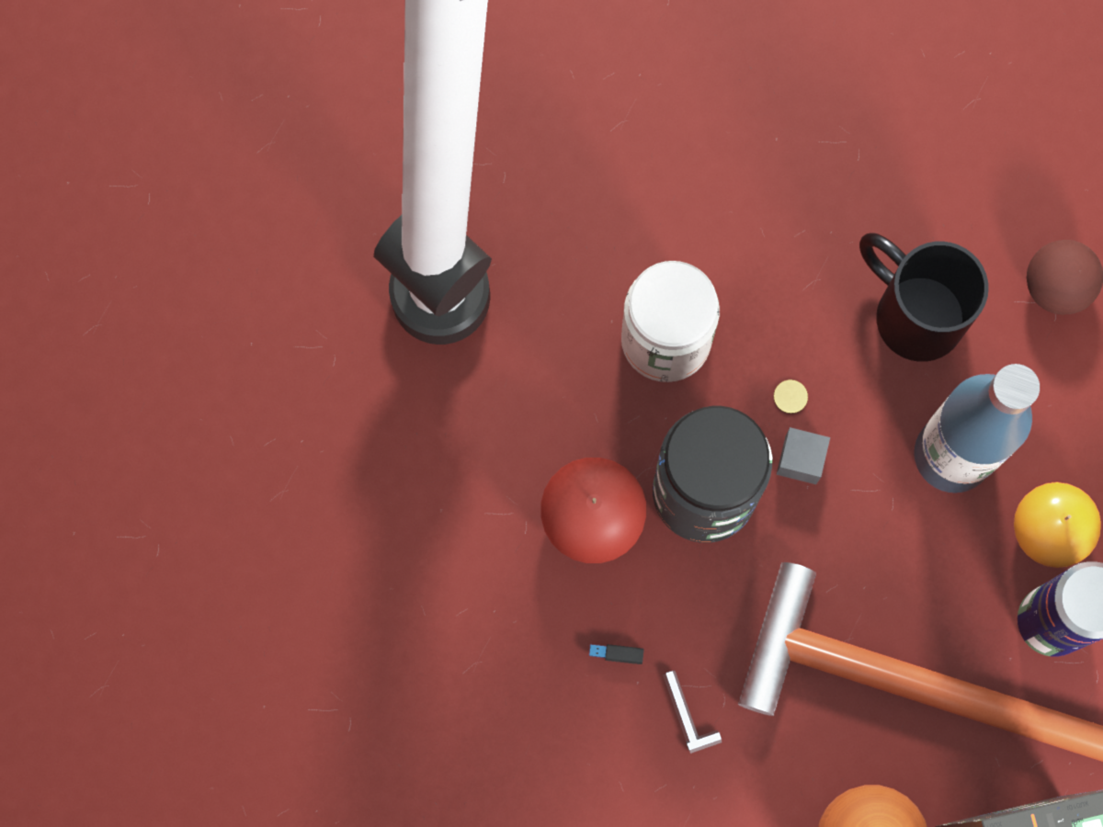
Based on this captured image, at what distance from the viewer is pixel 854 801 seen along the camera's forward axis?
151.1 cm

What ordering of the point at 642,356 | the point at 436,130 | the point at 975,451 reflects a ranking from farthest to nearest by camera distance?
the point at 642,356, the point at 975,451, the point at 436,130

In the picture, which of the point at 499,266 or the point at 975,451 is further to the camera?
the point at 499,266

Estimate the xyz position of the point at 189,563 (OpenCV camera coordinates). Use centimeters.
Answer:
(-27.2, 11.3, 161.0)

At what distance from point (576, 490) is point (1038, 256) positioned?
39.4 cm

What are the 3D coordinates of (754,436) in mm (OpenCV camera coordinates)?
(140, 16, 1482)

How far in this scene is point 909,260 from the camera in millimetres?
1574

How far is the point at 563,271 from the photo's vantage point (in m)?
1.656

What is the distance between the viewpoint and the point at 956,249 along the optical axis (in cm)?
156.4

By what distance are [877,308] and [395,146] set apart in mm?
395

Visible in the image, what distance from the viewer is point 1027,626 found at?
1.564 m

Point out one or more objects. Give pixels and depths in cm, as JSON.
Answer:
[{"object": "ball", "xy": [1064, 277], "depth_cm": 159.6}, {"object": "plug", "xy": [618, 653], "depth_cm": 158.1}]

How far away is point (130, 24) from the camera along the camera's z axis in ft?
5.579

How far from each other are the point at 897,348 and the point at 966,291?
6.7 centimetres

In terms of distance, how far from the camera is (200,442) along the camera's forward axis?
162.9 centimetres

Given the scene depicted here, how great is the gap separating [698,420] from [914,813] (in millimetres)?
318

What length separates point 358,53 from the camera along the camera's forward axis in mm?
1694

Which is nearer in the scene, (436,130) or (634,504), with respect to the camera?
(436,130)
